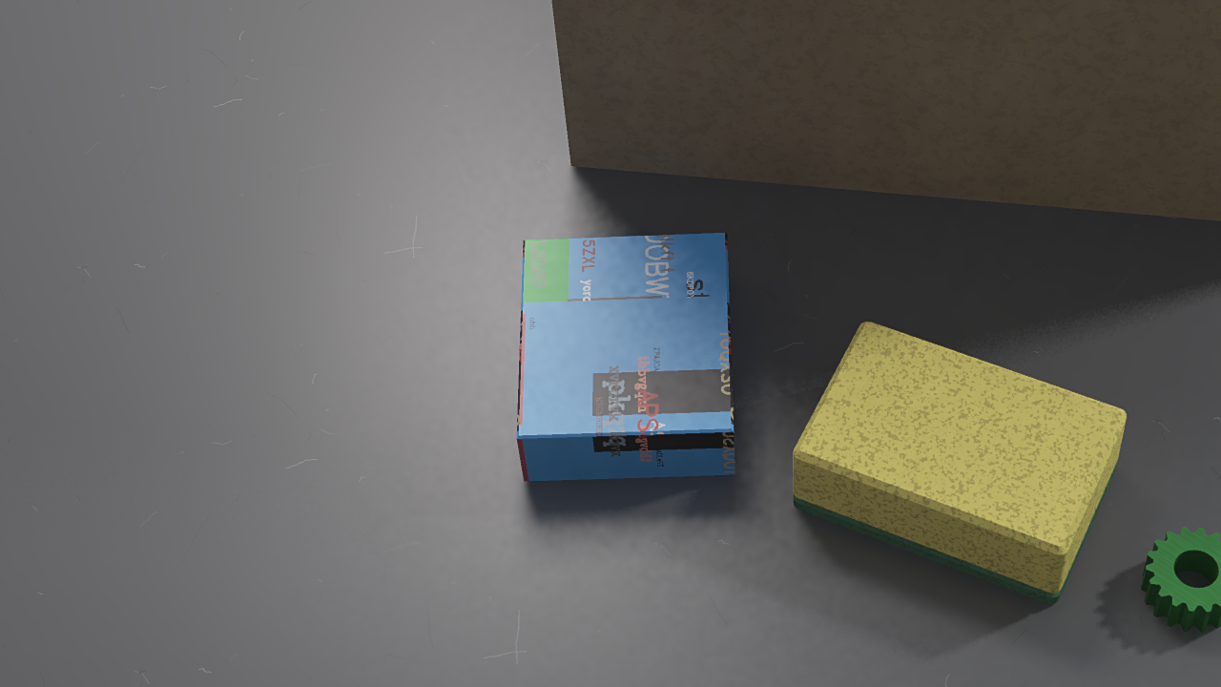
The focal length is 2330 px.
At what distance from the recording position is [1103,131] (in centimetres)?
81.1

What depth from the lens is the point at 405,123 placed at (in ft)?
2.926

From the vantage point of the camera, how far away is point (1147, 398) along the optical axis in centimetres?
79.5

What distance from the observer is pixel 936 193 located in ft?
2.796

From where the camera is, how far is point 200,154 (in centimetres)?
88.9

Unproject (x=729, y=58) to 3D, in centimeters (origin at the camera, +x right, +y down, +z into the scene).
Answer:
(4.1, -9.9, 81.3)

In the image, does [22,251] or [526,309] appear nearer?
[526,309]

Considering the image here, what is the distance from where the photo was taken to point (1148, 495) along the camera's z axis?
0.772 m

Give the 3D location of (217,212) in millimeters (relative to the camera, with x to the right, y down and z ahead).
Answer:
(-147, -49, 871)

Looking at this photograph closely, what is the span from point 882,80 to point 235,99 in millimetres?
259

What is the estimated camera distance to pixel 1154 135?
0.809 metres

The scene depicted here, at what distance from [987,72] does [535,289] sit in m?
0.172

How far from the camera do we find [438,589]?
0.768 m

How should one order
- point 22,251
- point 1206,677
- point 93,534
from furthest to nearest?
point 22,251 → point 93,534 → point 1206,677

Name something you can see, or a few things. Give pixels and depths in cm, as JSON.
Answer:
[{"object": "sponge", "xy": [958, 461], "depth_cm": 74.5}, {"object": "box", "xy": [625, 358], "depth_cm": 78.5}]

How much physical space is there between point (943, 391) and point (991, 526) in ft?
0.173

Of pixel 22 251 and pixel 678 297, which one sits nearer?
pixel 678 297

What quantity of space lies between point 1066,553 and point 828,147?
0.622 feet
